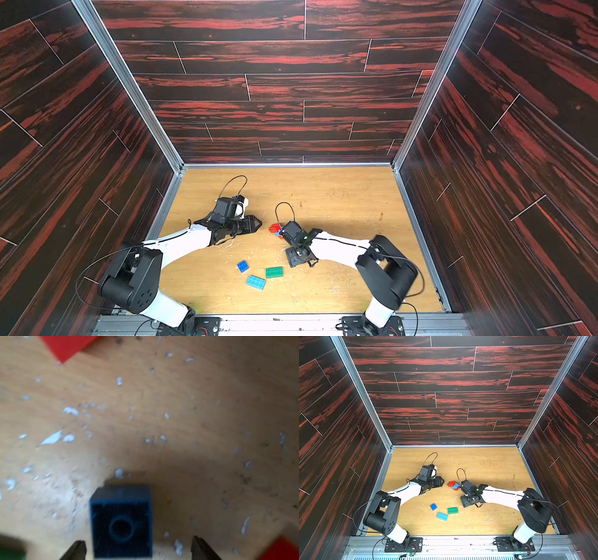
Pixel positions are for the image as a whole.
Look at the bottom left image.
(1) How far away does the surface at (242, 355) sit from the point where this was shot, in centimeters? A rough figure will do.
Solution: Approximately 10 cm
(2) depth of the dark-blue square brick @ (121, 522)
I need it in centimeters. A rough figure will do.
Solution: Approximately 9 cm
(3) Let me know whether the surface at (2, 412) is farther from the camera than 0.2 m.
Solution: No
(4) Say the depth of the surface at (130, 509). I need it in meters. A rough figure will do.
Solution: Approximately 0.09 m
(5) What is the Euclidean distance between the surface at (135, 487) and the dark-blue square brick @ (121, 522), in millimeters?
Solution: Approximately 20 mm
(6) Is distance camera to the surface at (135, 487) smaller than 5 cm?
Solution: No
